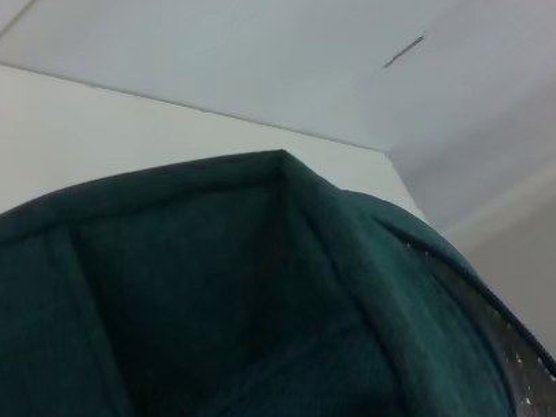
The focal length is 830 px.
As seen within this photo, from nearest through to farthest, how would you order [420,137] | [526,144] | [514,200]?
[420,137] → [526,144] → [514,200]

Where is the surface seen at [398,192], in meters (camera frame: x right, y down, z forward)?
(0.130, -0.017, 0.921)

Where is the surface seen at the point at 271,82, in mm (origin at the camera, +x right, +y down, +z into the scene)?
(-5, -100, 664)

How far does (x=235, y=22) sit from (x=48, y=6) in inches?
5.63

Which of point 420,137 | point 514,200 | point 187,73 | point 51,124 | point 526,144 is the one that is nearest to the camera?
point 51,124

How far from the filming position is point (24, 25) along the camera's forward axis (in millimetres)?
460

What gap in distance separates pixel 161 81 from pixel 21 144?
0.156 meters

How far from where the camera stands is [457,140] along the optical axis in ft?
3.278

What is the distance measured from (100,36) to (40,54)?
1.51 inches

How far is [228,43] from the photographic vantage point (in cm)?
57.8

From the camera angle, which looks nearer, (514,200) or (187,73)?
(187,73)

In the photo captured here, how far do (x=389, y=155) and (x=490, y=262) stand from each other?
614mm

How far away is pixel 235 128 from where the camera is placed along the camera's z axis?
27.03 inches

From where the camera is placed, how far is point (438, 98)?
2.792 feet

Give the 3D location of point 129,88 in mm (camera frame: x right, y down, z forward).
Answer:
(-103, -84, 574)

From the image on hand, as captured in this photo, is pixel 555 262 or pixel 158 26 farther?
pixel 555 262

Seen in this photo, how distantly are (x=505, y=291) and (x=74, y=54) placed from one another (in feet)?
3.732

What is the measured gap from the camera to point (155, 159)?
55.8 centimetres

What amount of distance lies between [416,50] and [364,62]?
52 mm

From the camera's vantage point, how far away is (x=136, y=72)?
0.559m

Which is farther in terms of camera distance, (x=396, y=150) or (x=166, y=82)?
(x=396, y=150)

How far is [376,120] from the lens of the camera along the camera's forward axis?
2.745 ft

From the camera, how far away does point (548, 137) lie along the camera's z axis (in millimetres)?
1143
